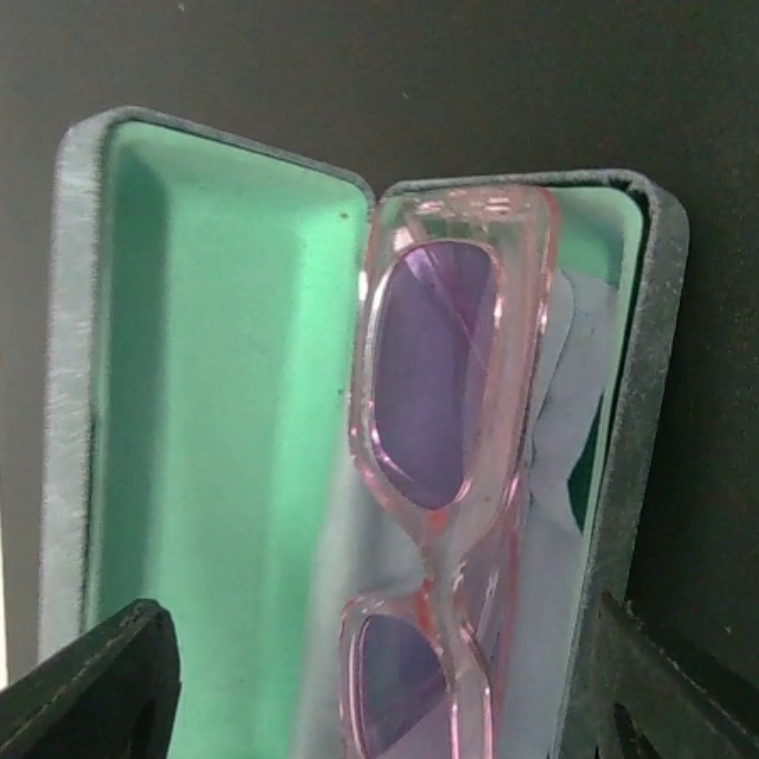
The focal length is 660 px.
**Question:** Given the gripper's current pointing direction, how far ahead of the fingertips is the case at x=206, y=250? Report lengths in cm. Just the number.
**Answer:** 5.6

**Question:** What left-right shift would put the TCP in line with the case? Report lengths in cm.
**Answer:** 3.6 to the left

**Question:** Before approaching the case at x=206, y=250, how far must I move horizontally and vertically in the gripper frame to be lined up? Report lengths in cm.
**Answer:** 3.6 to the left, 4.3 up

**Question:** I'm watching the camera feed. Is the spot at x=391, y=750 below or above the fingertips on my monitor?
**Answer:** below

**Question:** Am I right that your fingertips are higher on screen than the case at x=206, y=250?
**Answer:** no

